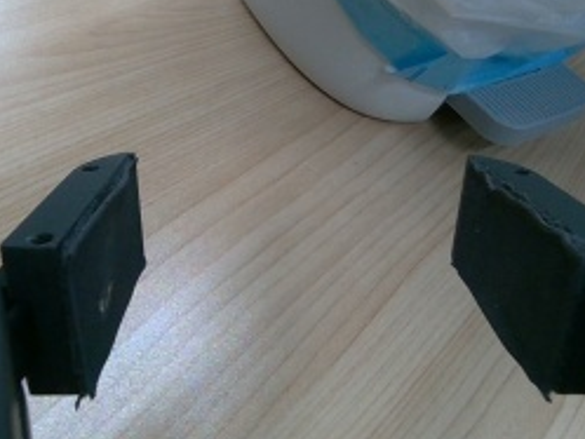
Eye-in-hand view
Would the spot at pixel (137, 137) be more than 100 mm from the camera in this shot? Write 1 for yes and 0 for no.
1
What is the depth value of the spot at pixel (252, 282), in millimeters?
181 mm, roughly.
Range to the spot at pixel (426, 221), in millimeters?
It's roughly 215 mm from the lens.
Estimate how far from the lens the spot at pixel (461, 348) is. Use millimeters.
187 mm.
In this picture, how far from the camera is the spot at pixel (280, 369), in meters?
Estimated at 0.167 m.
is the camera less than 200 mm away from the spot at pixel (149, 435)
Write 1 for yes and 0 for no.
1
